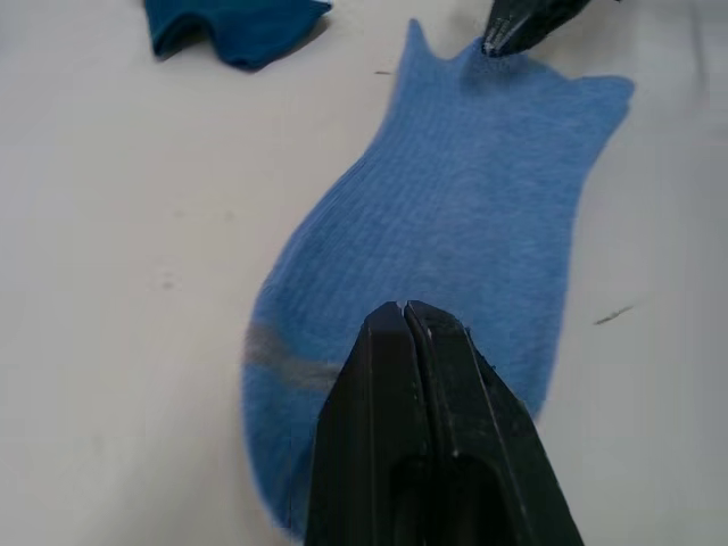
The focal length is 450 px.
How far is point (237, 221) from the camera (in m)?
0.144
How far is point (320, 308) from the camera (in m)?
0.119
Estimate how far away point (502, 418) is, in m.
0.063
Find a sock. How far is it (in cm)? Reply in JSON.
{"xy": [451, 216], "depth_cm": 14.3}
